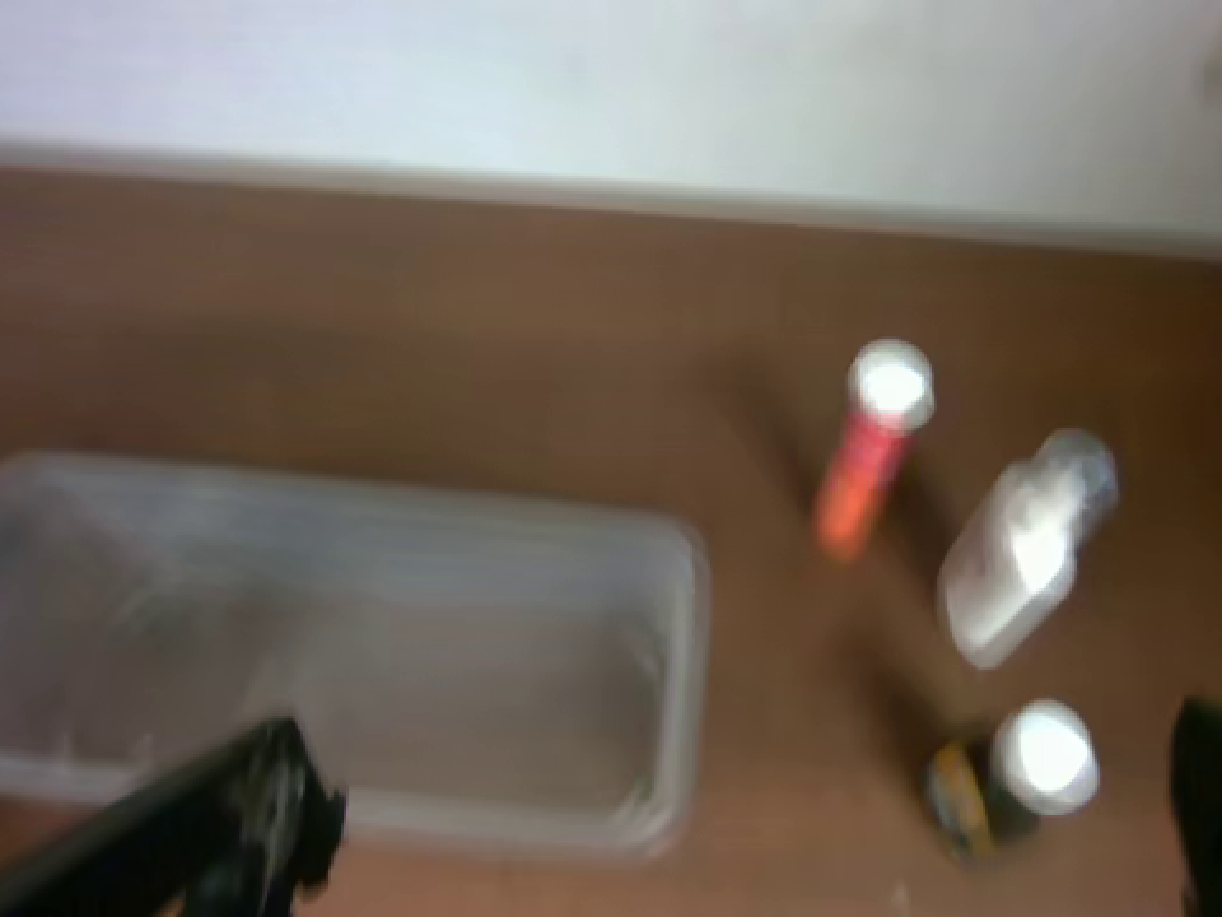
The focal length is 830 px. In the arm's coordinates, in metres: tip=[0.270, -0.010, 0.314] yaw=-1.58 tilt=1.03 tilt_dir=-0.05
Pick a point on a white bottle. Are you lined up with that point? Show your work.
White bottle: at (1011, 559)
Spot straight below the gripper: below the picture
Error right in the picture ≈ 0.155 m
Error up in the picture ≈ 0.150 m
Picture right, in the arm's axes = (cos(yaw), sin(yaw)) = (cos(-1.58), sin(-1.58)) = (-0.009, -1.000)
Picture up, in the arm's axes = (-sin(yaw), cos(yaw)) = (1.000, -0.009)
Move = error right × picture right + error up × picture up = 0.155 × (-0.009, -1.000) + 0.150 × (1.000, -0.009) = (0.149, -0.156) m
Goal = tip + move = (0.270, -0.010) + (0.149, -0.156) = (0.419, -0.166) m
Distance to move = √(0.149² + (-0.156)²) = 0.216 m
Lined up (within 0.02 m)? 0.216 ≥ 0.02, so no
